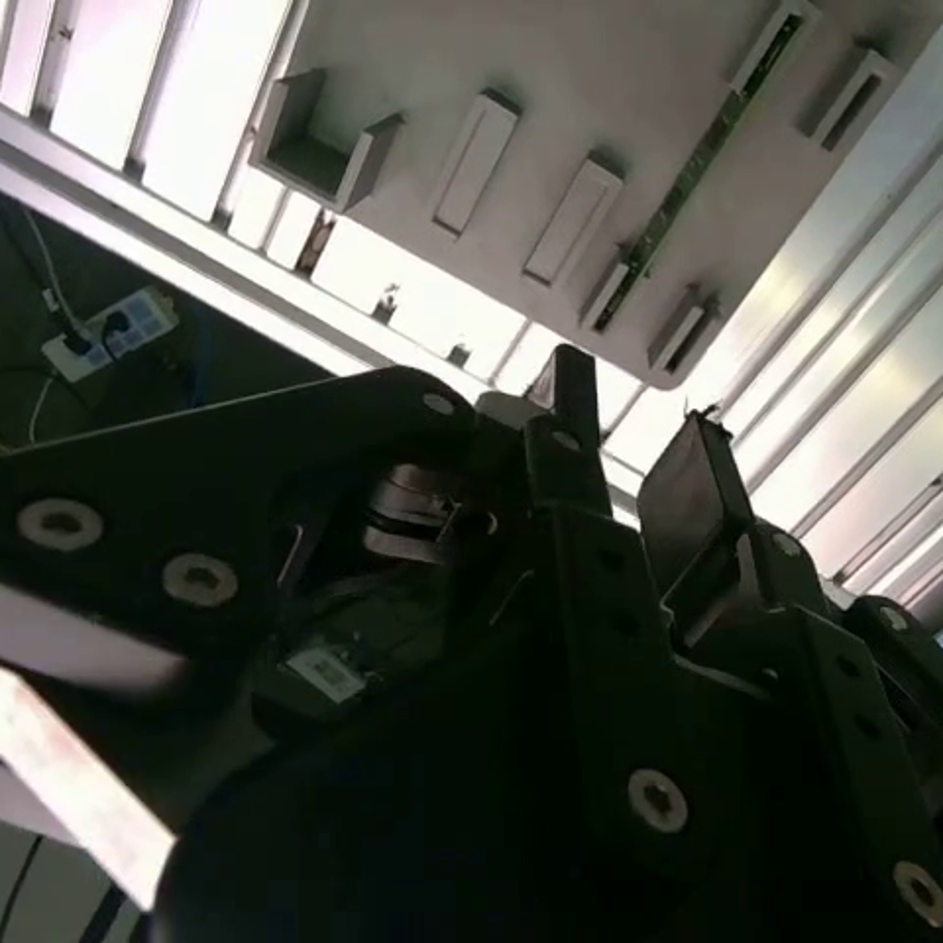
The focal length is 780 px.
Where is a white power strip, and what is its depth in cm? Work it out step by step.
Location: (146, 313)
Endpoints: (98, 312), (121, 355)
Size in pixels = √((121 − 98)² + (355 − 312)²) = 49 px
Actual size ≈ 7.4 cm
Depth = focal length × actual size / size in pixels = 780 × 7.4 / 49 = 117.8 cm
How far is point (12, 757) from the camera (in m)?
0.07
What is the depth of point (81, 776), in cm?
6.3
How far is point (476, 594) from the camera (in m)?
0.11
